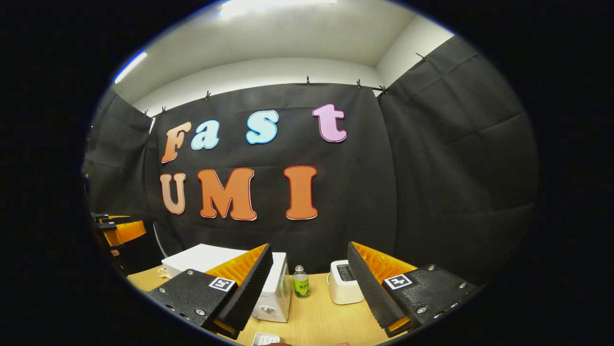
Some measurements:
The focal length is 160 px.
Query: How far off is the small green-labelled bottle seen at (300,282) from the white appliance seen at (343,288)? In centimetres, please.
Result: Somewhere around 17.1 cm.
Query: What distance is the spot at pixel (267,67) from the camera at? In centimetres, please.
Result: 115.6 cm.
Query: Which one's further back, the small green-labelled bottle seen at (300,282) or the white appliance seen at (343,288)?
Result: The small green-labelled bottle, I'd say.
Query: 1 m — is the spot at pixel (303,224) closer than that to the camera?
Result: yes
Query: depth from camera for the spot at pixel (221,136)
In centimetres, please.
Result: Roughly 80.6 cm from the viewpoint.
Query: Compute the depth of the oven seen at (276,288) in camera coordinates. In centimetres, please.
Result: Somewhere near 28.6 cm.
